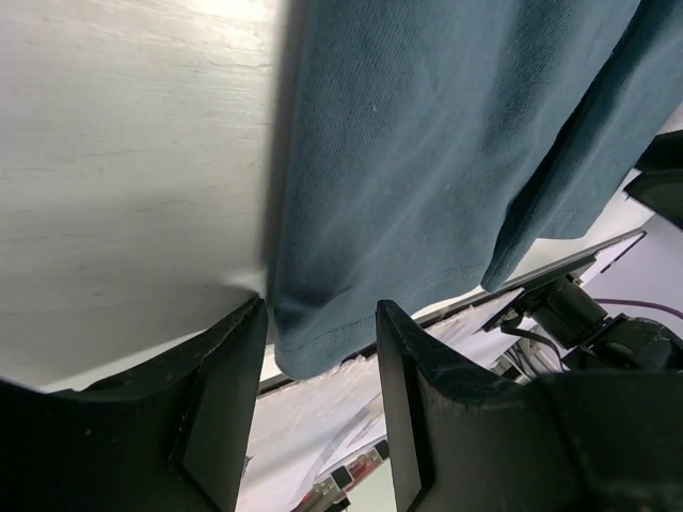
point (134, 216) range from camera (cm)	9.2
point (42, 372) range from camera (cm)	11.4
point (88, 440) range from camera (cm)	5.1
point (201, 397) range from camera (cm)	8.2
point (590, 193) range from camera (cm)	23.9
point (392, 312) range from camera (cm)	12.4
